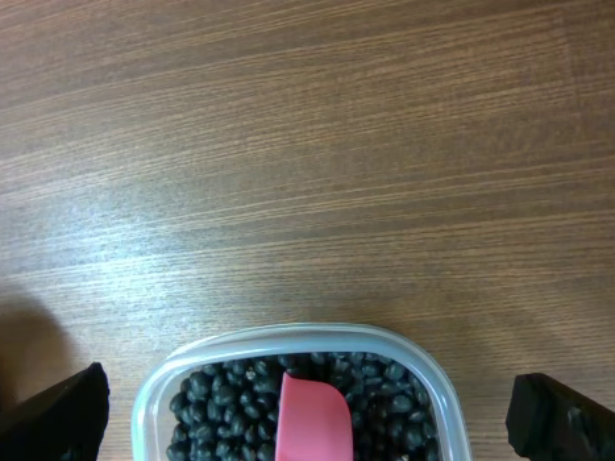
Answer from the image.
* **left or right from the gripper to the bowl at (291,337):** Left.
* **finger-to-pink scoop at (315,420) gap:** 11.1 cm.
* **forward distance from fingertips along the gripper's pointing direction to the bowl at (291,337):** 8.9 cm.
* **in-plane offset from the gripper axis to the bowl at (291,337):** 1.2 cm to the left / 5.4 cm down.
